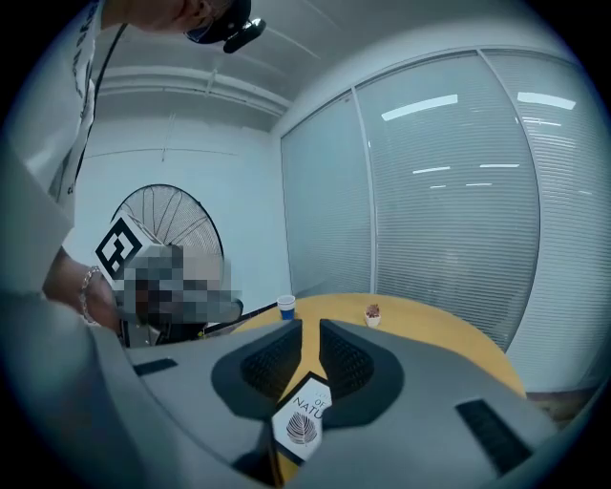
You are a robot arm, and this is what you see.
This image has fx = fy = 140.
Work out which of the spot at (224, 215) and the spot at (406, 274) is closer to the camera. Answer: The spot at (406, 274) is nearer the lens.
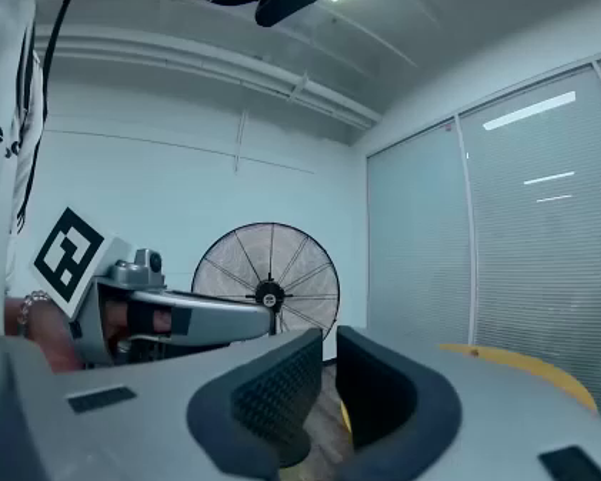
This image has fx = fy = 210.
Work out which of the spot at (481, 206) and the spot at (333, 77) is closer to the camera. Answer: The spot at (481, 206) is nearer the lens.
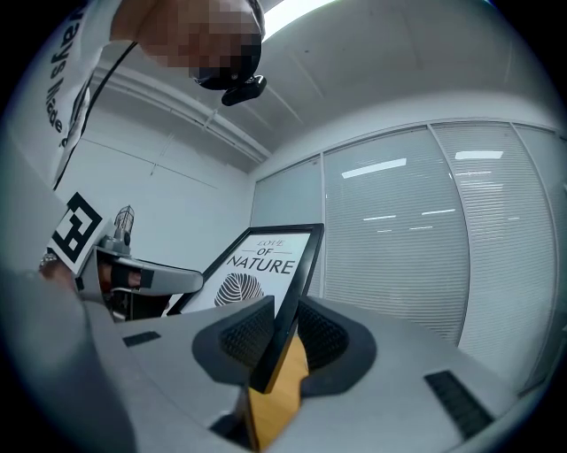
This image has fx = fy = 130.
Work out which of the spot at (408, 247) and the spot at (188, 185) is closer to the camera. Answer: The spot at (408, 247) is nearer the lens.
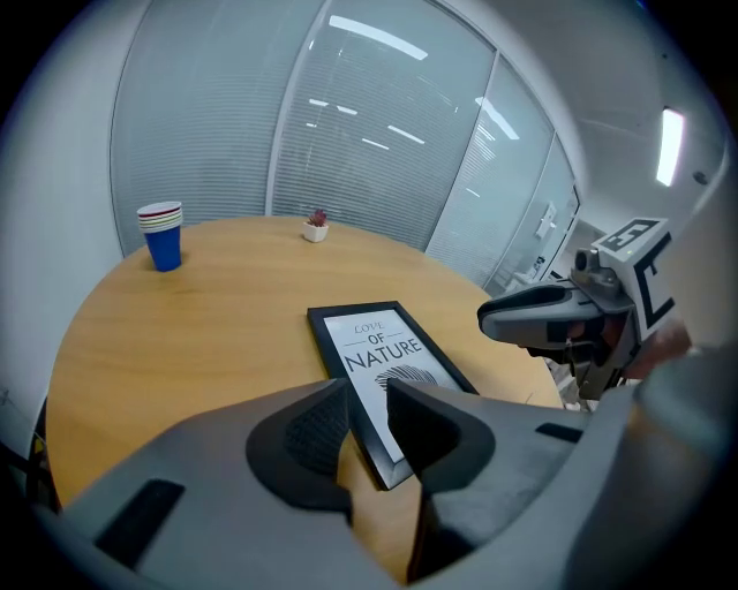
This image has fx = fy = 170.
Work out which of the spot at (479, 386) and the spot at (255, 167) is closer to the camera. Answer: The spot at (479, 386) is nearer the lens.
